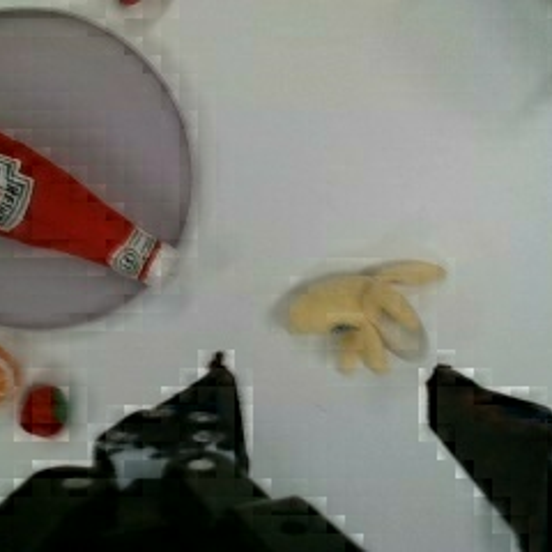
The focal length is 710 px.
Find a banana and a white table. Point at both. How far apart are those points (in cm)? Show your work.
Banana: pixel (362, 311), depth ≈ 58.2 cm
White table: pixel (392, 139), depth ≈ 60.0 cm
Gap in the image plane ≈ 14.8 cm
Depth gap = 60.0 - 58.2 = 1.8 cm
Straight-line distance = sqrt(gap in the image plane^2 + depth gap^2) = sqrt(14.8^2 + 1.8^2) = 14.9 cm
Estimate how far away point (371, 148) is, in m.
0.599
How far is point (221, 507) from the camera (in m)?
0.094
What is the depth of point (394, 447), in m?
0.583
